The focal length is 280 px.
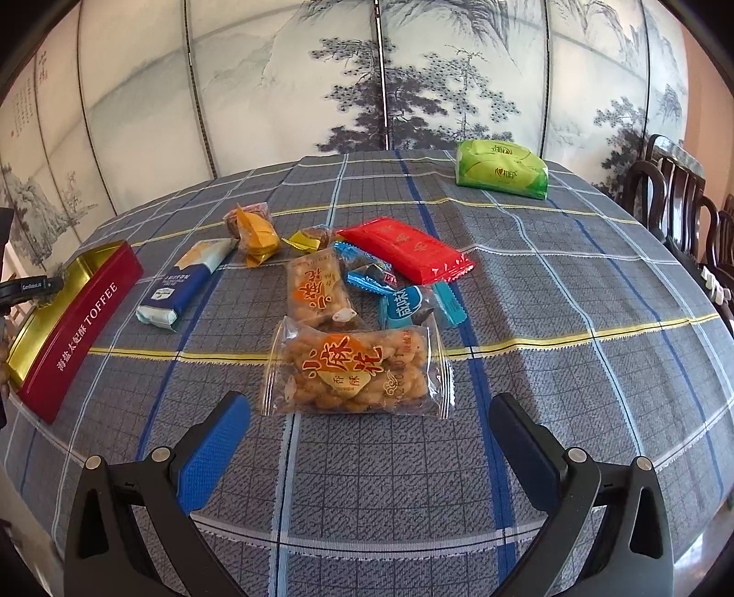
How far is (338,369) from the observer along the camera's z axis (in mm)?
137

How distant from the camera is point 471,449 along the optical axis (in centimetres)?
12.4

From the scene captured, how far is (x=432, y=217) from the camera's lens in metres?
0.289

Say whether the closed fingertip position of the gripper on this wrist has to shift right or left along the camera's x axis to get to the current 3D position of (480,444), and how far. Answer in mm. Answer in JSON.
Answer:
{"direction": "right", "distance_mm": 56}

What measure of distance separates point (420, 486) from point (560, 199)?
0.436 metres

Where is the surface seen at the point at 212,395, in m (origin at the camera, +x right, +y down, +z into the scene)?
(-0.099, 0.053, 0.155)

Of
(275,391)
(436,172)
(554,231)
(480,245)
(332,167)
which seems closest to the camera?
(275,391)

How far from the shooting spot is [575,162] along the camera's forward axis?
25.99 inches

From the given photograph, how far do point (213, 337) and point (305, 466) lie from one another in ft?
0.400

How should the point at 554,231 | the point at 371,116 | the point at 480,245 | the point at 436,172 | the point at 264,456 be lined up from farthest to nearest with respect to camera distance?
the point at 371,116, the point at 436,172, the point at 554,231, the point at 480,245, the point at 264,456

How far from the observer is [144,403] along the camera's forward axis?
148 millimetres

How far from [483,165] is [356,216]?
0.194 m

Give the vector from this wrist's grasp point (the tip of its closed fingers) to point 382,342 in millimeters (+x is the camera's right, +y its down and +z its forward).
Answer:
(6, -21, 12)

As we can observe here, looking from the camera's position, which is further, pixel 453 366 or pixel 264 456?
pixel 453 366

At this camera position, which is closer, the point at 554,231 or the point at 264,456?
the point at 264,456

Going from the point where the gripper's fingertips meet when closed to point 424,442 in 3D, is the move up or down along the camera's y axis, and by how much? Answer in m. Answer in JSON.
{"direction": "down", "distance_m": 0.030}

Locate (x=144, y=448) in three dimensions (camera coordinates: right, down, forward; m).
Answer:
(-0.145, 0.089, 0.123)

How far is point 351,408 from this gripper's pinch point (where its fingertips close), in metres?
0.017

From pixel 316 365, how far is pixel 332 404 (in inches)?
0.85

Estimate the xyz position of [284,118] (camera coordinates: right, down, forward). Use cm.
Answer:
(-21.6, -49.4, 58.0)

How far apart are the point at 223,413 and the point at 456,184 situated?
15.60 inches

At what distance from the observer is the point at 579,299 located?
190 mm

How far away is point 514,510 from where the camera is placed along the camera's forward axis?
3.79 inches

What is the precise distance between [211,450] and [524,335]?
0.599ft

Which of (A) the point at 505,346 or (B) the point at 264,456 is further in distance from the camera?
(A) the point at 505,346

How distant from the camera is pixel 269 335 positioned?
188mm

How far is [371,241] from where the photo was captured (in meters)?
0.230
